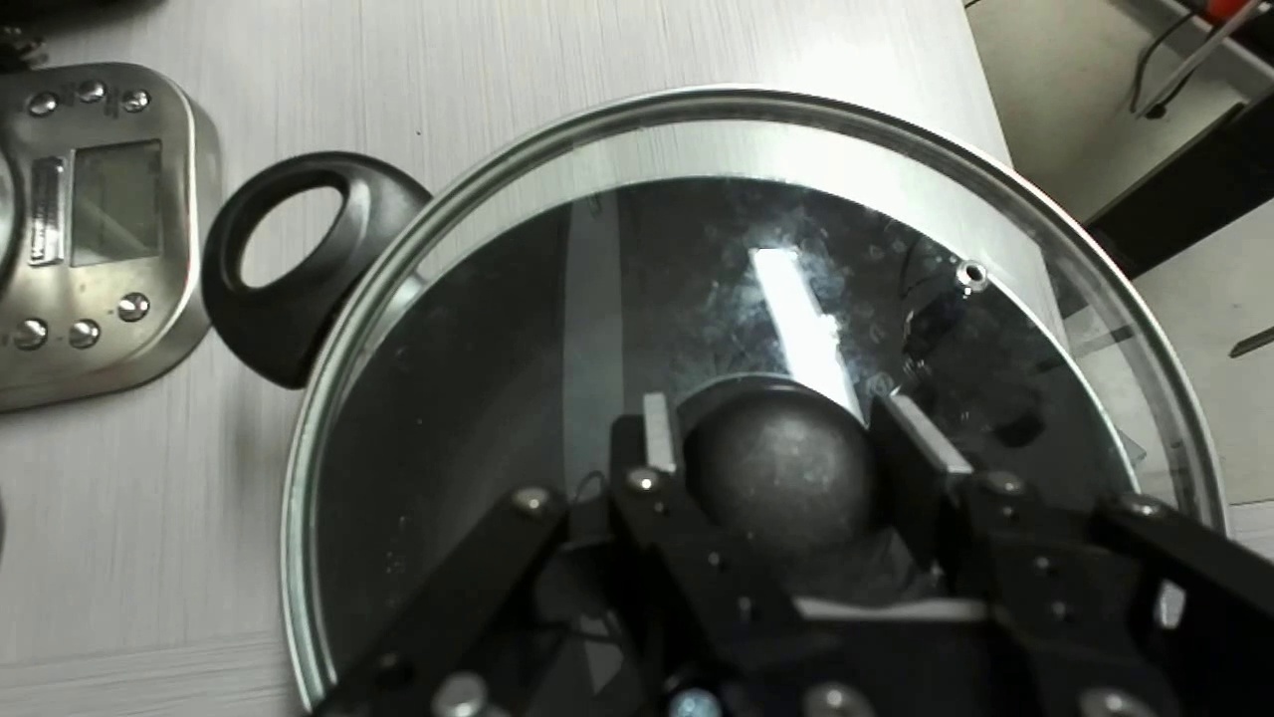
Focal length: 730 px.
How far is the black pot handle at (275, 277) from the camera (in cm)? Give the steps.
Real span ≈ 7.7 cm
Edges: (229, 347), (358, 155)
Apparent span = sqrt((358 - 229)^2 + (347 - 155)^2) = 231 px
Distance = focal length * real span / apparent span = 730 * 7.7 / 231 = 24.3 cm
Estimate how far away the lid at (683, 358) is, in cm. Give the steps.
Real span ≈ 24.1 cm
Edges: (299, 432), (1119, 276)
Apparent span = sqrt((1119 - 299)^2 + (432 - 276)^2) = 835 px
Distance = focal length * real span / apparent span = 730 * 24.1 / 835 = 21.1 cm
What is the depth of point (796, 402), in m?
0.166
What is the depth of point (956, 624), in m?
0.096
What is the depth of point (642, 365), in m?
0.218
